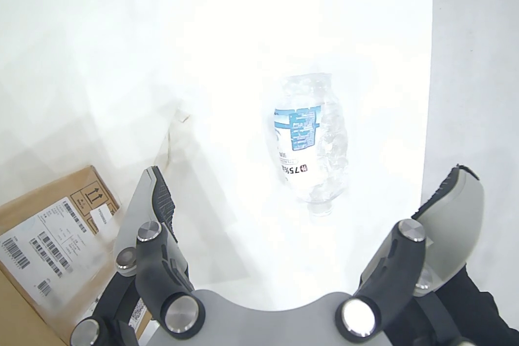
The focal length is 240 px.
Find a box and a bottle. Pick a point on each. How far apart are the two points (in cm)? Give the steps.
Box: at (61, 227), depth ≈ 26.8 cm
Bottle: at (311, 133), depth ≈ 24.4 cm
Gap in the image plane ≈ 31.1 cm
Depth gap = 26.8 - 24.4 = 2.4 cm
Total distance = sqrt(gap in the image plane^2 + depth gap^2) = sqrt(31.1^2 + 2.4^2) = 31.2 cm
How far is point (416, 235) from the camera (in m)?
0.078
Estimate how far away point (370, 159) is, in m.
0.303
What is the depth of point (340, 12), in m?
0.251
